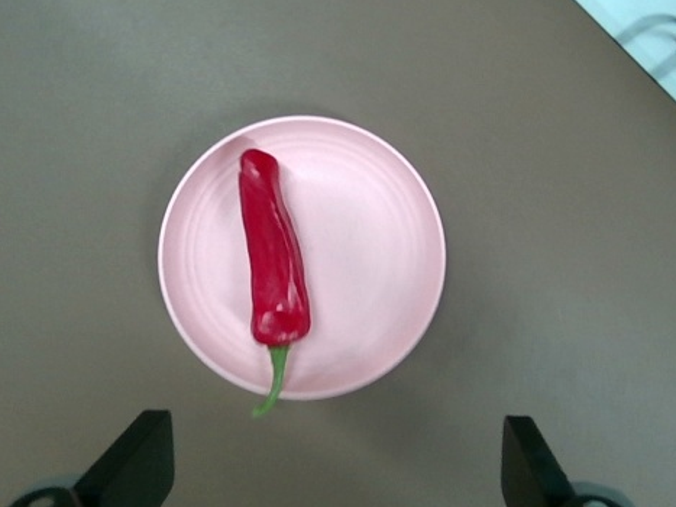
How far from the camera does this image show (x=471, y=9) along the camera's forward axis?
399mm

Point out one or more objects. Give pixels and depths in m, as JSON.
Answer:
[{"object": "red chili", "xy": [272, 252], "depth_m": 0.375}, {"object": "pink plate", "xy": [369, 242], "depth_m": 0.415}]

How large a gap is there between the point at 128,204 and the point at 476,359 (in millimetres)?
287

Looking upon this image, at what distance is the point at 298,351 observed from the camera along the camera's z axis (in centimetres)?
42.1

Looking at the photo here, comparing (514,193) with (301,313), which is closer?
(301,313)

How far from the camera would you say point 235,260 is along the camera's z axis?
1.347 ft

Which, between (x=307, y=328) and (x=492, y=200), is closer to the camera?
(x=307, y=328)

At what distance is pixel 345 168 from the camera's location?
1.324 feet

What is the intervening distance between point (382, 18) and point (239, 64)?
10.8cm

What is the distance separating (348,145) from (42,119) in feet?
0.693

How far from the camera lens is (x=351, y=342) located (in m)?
0.422

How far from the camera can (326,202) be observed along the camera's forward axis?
0.408 metres

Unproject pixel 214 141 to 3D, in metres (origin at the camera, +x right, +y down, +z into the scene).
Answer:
(-0.087, -0.080, 0.404)

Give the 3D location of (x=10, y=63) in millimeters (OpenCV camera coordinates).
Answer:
(-222, -129, 389)

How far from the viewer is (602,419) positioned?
1.489 ft

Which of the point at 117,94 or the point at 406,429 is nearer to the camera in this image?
the point at 117,94

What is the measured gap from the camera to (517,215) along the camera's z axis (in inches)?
16.71

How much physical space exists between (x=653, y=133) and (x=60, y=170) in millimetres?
443
